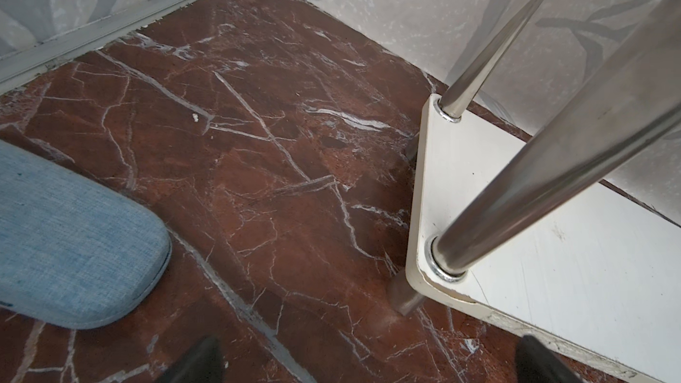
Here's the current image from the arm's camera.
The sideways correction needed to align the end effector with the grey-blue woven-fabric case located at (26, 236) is 16 cm left.
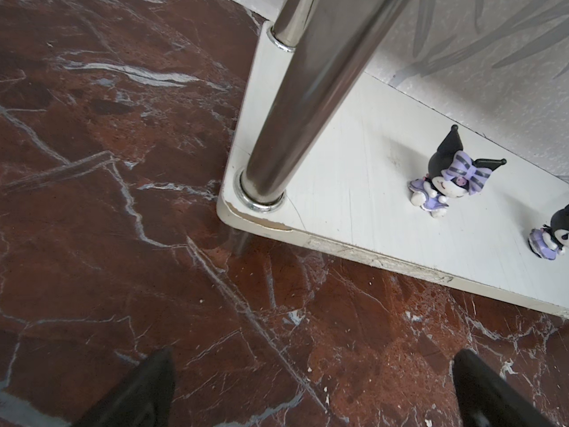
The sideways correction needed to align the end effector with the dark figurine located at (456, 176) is 10 cm right.
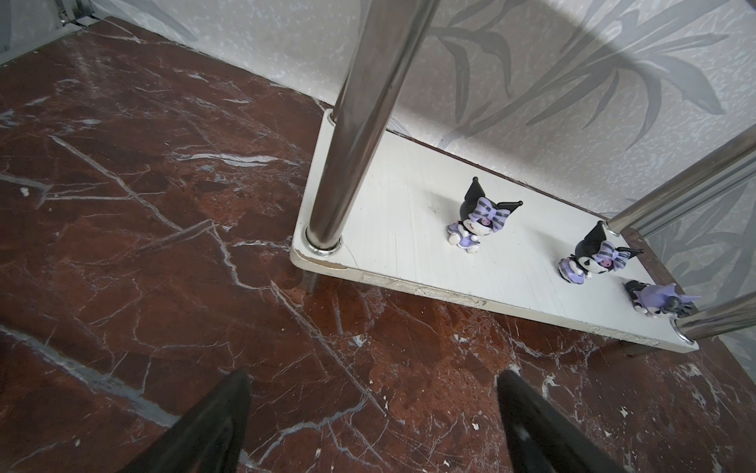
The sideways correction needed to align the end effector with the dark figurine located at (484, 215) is 9 cm right.
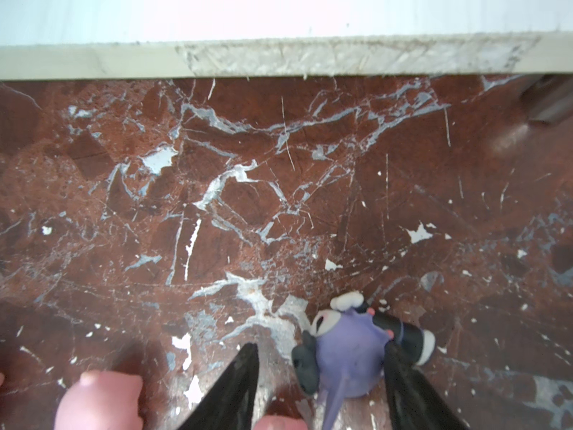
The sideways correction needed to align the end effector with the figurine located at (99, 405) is 10 cm left.
